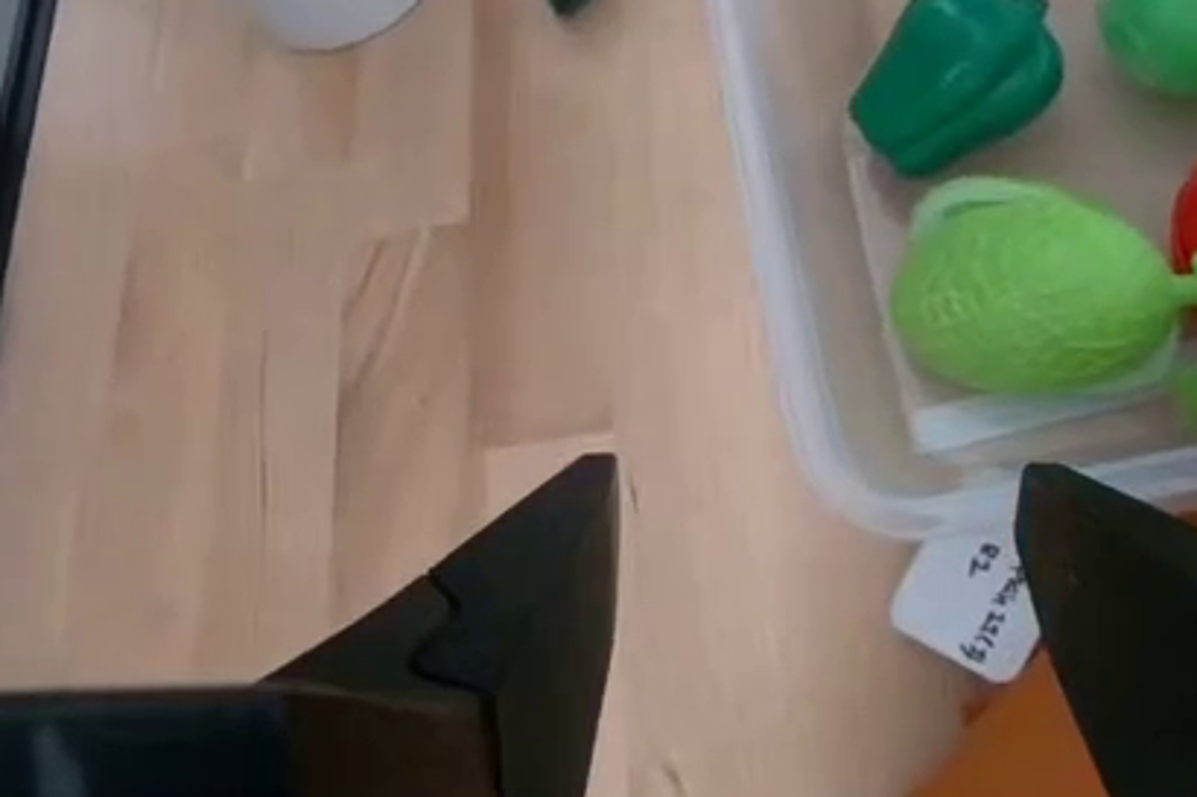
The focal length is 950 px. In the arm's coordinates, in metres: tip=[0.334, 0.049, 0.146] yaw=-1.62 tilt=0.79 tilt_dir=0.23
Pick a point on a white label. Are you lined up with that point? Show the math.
White label: at (964, 614)
Going straight down, the gripper lands at: (908, 624)
Gap right in the picture ~ 0.014 m
Gap up in the picture ~ 0.002 m
Picture right, in the arm's axes = (cos(yaw), sin(yaw)) = (cos(-1.62), sin(-1.62)) = (-0.049, -0.999)
Picture up, in the arm's axes = (-sin(yaw), cos(yaw)) = (0.999, -0.049)
Move = gap right * picture right + gap up * picture up = 0.014 * (-0.049, -0.999) + 0.002 * (0.999, -0.049) = (0.001, -0.014) m
Target = tip + move = (0.334, 0.049) + (0.001, -0.014) = (0.335, 0.035) m
Distance to move = sqrt(0.001**2 + (-0.014)**2) = 0.014 m
Lined up (within 0.02 m)? 0.014 < 0.02, so yes
